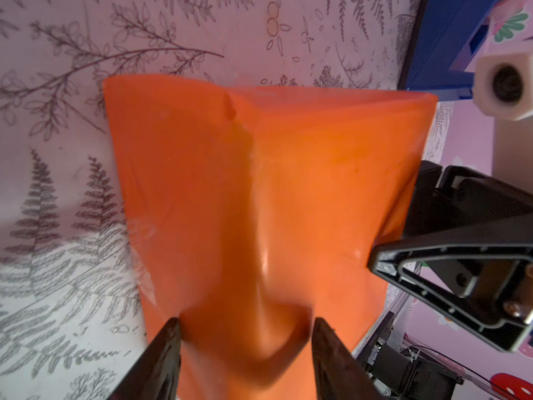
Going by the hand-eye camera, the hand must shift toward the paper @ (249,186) up.
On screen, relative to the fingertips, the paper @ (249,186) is higher.
